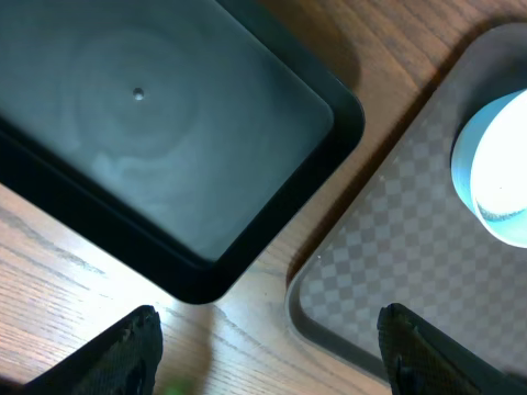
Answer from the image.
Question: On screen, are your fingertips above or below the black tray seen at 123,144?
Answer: Below

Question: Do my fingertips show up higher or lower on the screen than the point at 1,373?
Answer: Higher

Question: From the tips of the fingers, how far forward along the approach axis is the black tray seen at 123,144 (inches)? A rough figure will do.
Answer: ~7 in

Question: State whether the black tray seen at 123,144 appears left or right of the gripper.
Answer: Left

